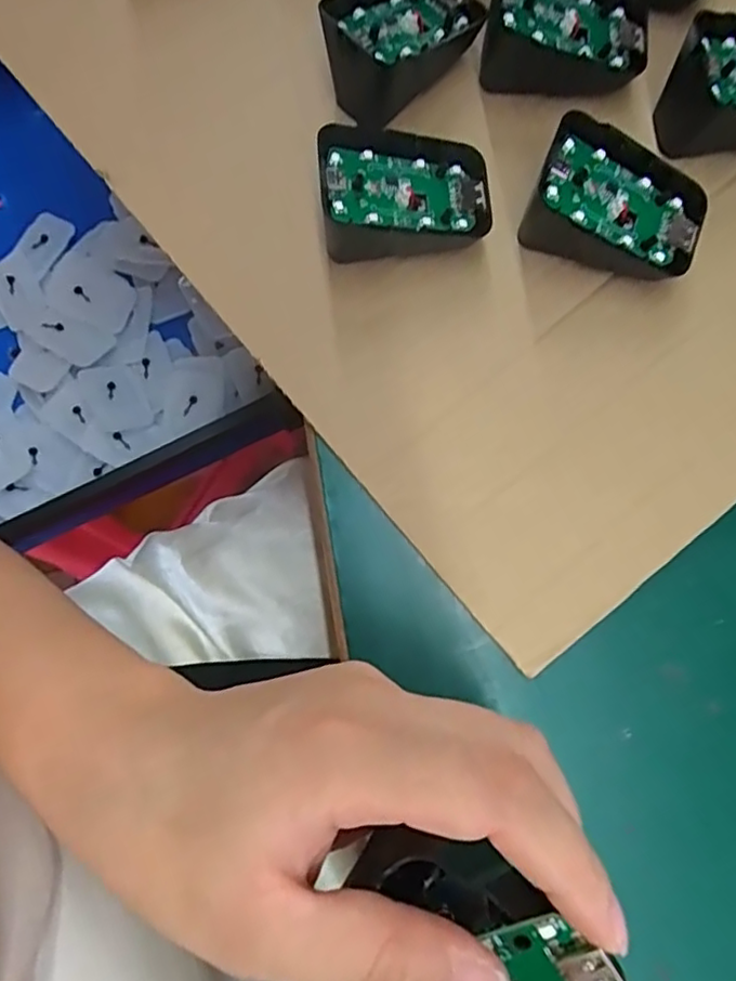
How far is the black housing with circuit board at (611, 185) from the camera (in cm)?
26.1
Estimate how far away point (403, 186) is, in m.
0.248
